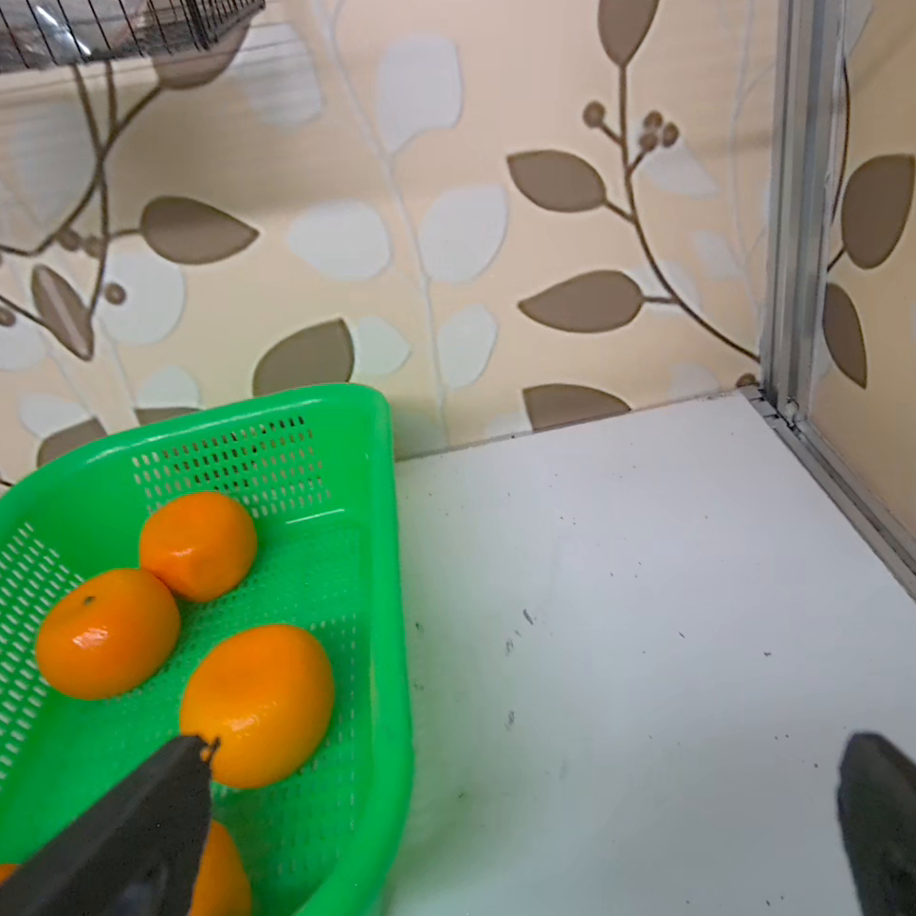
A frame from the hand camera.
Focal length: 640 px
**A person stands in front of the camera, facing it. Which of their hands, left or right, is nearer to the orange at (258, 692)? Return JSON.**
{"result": "right"}

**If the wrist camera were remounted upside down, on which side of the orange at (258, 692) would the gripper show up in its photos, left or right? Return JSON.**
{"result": "left"}

